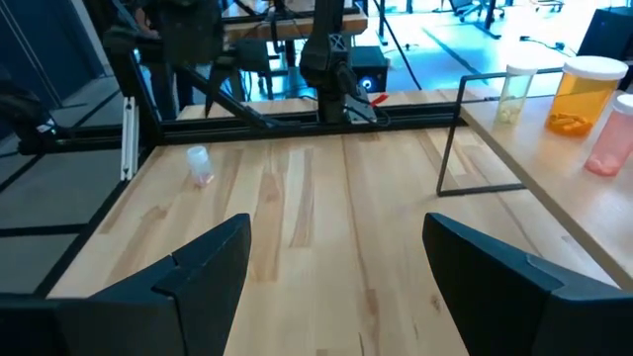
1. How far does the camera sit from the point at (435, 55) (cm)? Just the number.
340.2
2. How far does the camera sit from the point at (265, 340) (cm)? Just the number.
31.8
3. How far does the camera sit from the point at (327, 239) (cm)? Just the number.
41.8
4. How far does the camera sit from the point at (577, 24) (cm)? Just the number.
364.0
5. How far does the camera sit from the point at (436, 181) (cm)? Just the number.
49.7
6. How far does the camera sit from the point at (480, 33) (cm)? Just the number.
393.8
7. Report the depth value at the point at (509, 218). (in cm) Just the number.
42.4
